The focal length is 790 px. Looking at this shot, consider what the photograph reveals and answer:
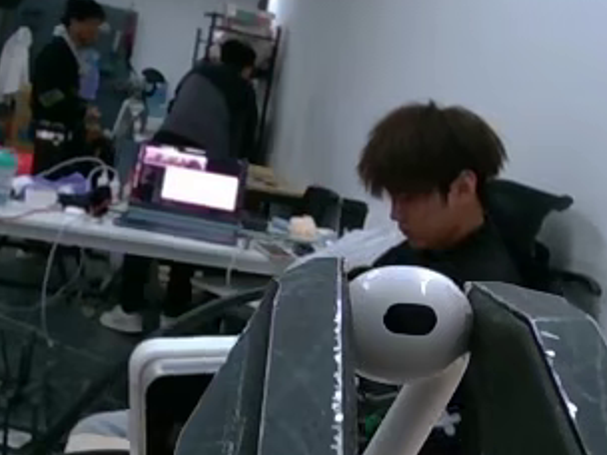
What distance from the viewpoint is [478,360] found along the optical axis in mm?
97

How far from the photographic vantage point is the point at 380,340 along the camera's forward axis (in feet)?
0.330

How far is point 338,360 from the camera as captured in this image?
0.072 metres

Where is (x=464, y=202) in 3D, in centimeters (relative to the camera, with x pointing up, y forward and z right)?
(3.9, 122.4, 25.3)

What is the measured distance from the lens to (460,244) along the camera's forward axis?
1.264 meters

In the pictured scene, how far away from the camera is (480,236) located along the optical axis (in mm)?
1266

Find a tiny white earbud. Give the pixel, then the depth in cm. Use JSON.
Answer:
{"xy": [406, 352], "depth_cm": 10.0}

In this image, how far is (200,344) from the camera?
0.235 meters

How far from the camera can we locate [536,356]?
0.073 metres

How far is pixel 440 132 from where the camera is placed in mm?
1196

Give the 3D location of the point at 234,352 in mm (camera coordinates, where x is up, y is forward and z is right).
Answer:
(-12, 76, -6)
